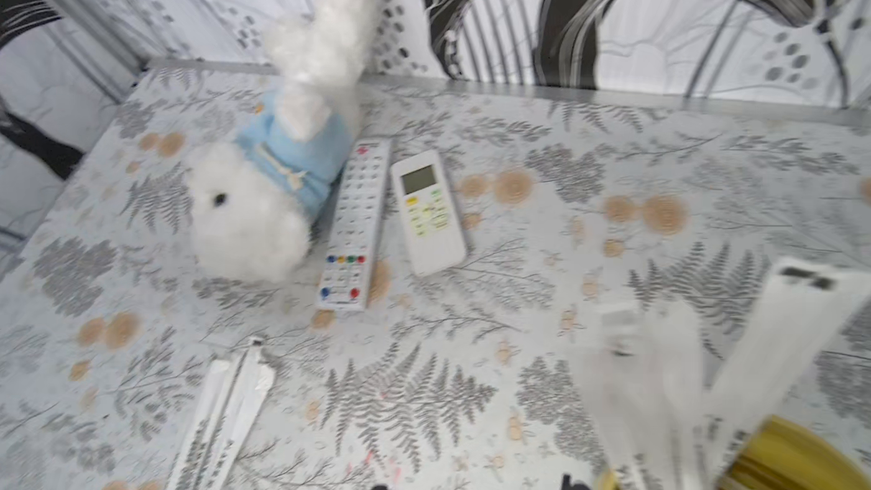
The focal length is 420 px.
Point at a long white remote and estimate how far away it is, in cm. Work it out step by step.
Location: (355, 226)
Opposite edges: (339, 309), (371, 138)
Size in pixels = √((371 - 339)² + (309 - 138)²) = 174 px
Physical size ≈ 17.9 cm
Depth = focal length · physical size / size in pixels = 420 · 17.9 / 174 = 43.2 cm
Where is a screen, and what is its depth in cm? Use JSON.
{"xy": [419, 180], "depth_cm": 43.2}
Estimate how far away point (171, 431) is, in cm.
39.3
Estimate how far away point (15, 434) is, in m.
0.423
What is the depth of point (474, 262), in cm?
40.3
